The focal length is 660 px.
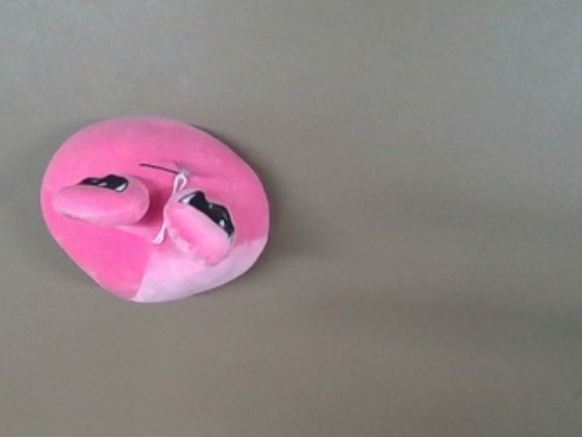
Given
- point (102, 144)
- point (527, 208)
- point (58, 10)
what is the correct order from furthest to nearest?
point (527, 208), point (58, 10), point (102, 144)

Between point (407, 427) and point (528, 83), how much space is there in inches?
13.35

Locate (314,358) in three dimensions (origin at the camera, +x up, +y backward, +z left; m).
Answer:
(-0.136, -0.629, -0.022)

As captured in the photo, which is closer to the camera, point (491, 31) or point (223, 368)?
point (491, 31)

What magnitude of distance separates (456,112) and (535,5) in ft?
0.347

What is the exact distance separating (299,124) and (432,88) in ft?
0.389

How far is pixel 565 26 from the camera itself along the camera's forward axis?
577 millimetres

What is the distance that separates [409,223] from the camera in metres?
0.606

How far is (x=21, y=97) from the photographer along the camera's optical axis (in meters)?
0.578

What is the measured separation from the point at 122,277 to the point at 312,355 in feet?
0.726

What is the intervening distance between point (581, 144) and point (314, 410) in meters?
0.345

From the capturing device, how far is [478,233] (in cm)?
60.9

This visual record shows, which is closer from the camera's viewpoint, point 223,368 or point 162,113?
point 162,113

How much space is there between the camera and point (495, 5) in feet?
1.881

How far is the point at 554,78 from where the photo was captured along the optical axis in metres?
0.585

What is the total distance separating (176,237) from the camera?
17.29 inches

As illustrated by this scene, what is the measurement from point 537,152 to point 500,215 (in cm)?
6.2

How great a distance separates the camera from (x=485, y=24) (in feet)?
1.890

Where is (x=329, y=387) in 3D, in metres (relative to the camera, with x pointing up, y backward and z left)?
(-0.165, -0.634, -0.037)

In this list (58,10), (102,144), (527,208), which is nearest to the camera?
(102,144)

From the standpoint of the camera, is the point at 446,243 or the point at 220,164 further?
the point at 446,243

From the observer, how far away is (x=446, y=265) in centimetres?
61.4

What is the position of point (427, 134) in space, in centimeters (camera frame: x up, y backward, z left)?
(7.3, -59.2, -11.9)
